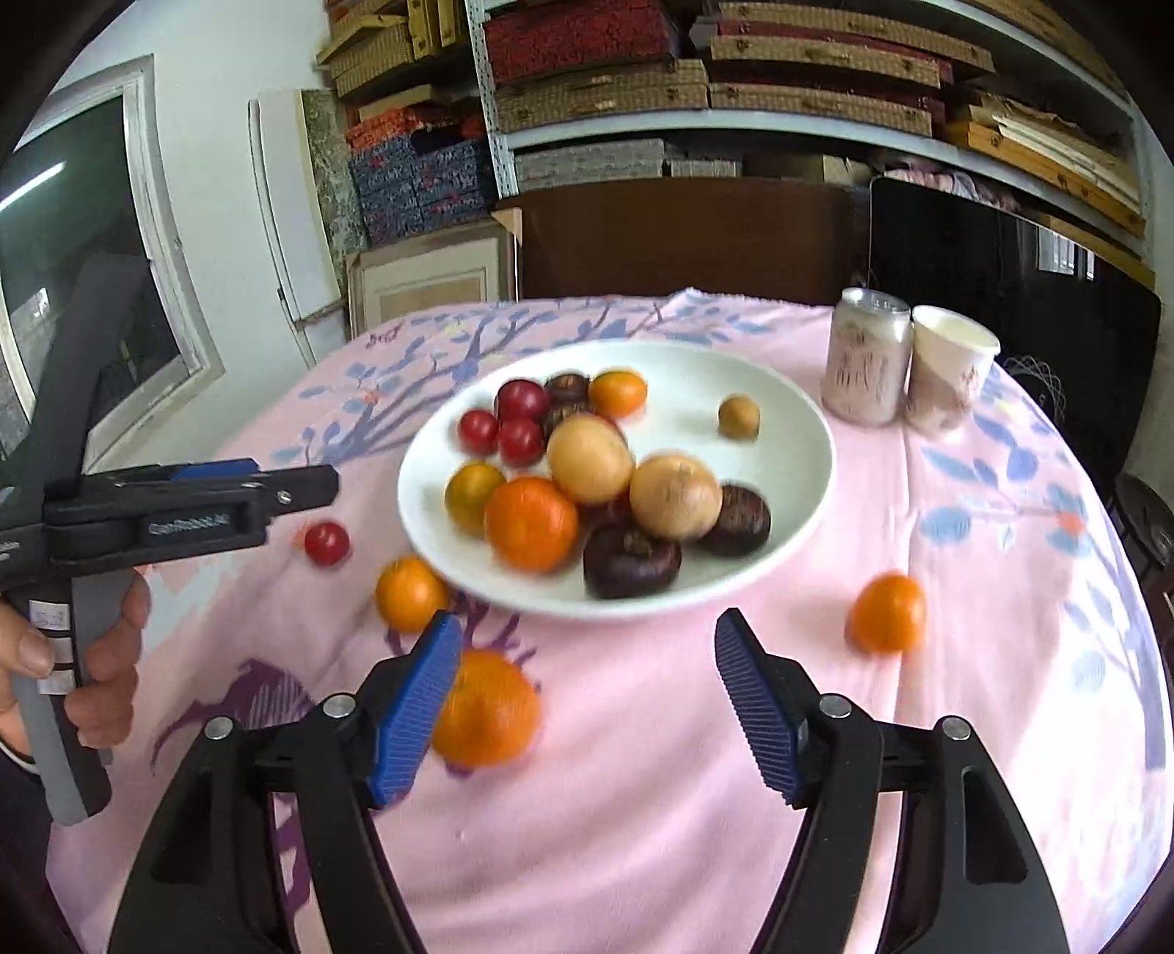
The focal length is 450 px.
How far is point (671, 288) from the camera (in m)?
1.009
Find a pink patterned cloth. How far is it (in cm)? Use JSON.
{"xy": [637, 833], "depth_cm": 13.1}
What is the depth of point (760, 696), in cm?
8.2
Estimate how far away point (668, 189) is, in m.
0.868
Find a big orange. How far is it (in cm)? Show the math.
Position in the image: (532, 525)
Edges: (495, 489), (566, 560)
Size in the image = sqrt((566 - 495)**2 + (560 - 489)**2) = 100 px
Real size ~ 4.6 cm
Distance = focal length * real size / size in the image = 450 * 4.6 / 100 = 20.7 cm
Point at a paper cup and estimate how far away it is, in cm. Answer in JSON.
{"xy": [955, 352], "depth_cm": 21.5}
